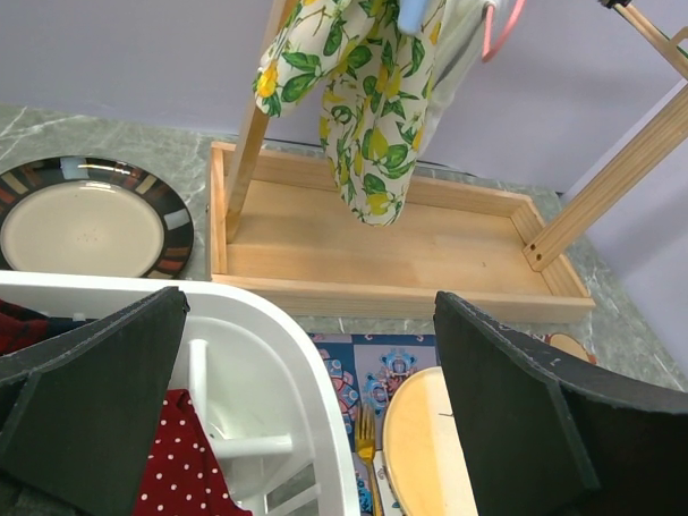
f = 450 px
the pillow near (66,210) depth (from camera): no pillow in view
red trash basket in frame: false
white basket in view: true
